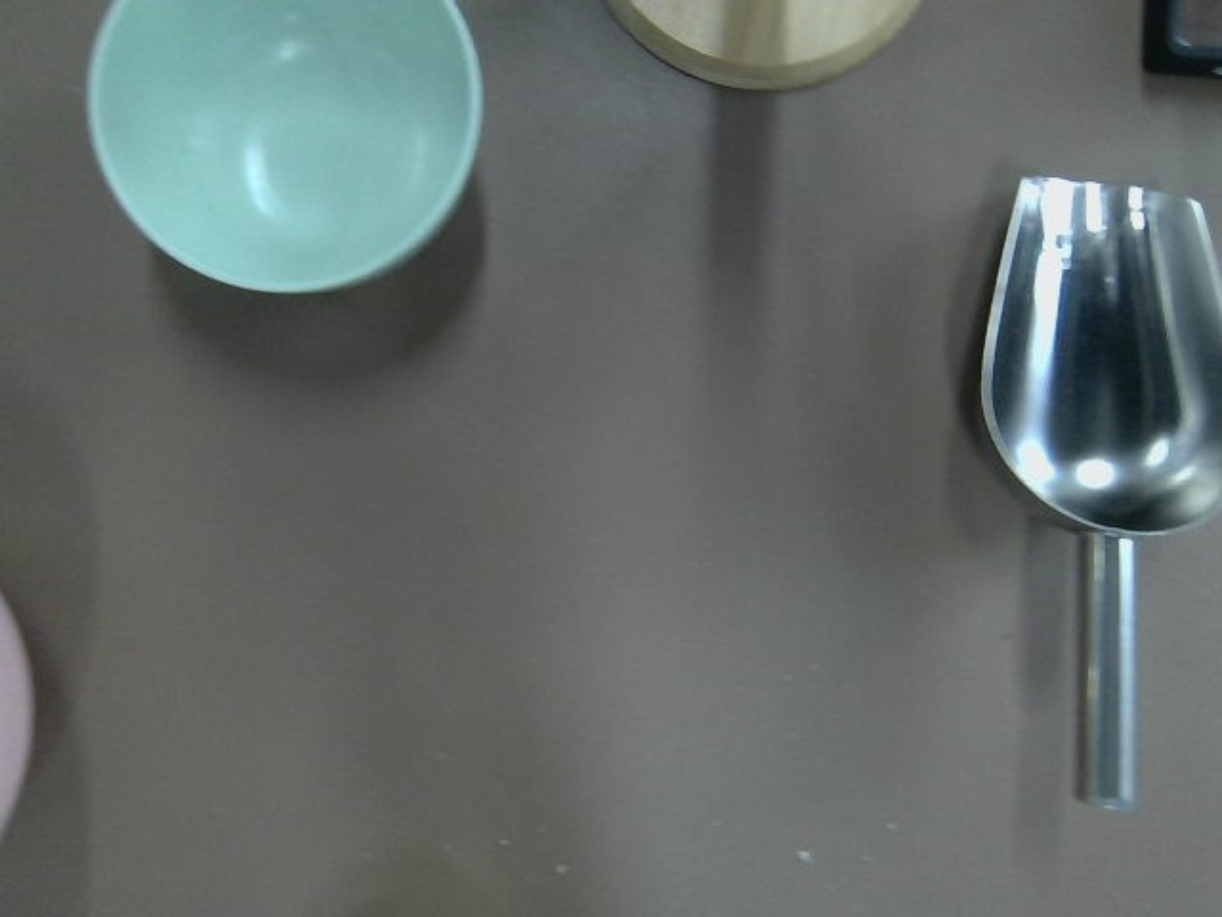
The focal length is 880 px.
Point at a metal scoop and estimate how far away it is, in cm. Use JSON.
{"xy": [1100, 381], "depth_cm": 33.4}
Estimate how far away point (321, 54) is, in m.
0.35
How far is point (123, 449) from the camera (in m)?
0.36
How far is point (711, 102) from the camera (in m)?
0.36
